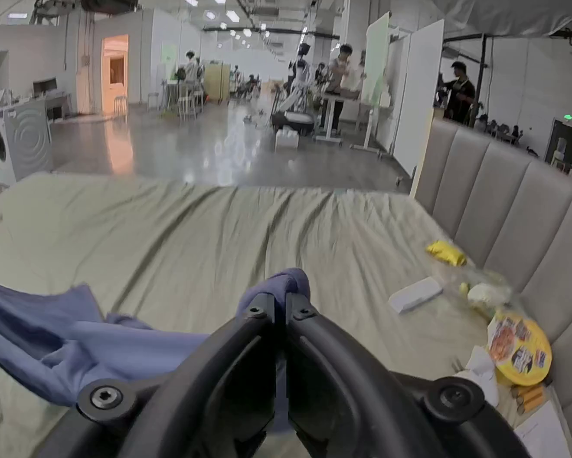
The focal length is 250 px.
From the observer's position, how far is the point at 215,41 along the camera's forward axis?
5301 mm

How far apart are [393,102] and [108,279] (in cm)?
374.4

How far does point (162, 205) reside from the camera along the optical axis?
2.475 feet

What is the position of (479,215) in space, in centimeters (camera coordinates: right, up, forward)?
(56.3, 1.8, 57.7)

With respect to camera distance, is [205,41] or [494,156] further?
[205,41]

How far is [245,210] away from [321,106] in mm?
3967

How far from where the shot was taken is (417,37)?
6.639 feet

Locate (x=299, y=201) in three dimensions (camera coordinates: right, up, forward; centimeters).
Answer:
(4.6, 9.6, 87.0)

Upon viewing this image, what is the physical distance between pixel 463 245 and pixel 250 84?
21.371ft

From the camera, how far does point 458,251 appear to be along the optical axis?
0.61 m

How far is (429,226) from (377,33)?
3.76m

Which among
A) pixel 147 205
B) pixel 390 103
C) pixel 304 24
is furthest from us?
pixel 304 24

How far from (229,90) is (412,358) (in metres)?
6.91

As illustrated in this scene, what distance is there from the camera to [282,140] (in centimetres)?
319.0

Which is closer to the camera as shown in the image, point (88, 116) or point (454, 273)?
point (454, 273)

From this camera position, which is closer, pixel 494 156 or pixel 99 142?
pixel 494 156

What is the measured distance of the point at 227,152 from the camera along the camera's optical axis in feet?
9.82

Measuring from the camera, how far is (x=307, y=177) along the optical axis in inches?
96.65

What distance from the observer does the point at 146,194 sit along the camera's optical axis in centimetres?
80.8

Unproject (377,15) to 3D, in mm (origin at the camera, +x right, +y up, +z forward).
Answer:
(2132, 4656, 3830)

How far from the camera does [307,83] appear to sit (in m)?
3.37

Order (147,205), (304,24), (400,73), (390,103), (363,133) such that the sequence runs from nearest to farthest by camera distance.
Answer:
(147,205) < (400,73) < (390,103) < (363,133) < (304,24)

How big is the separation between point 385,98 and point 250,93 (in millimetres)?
4112
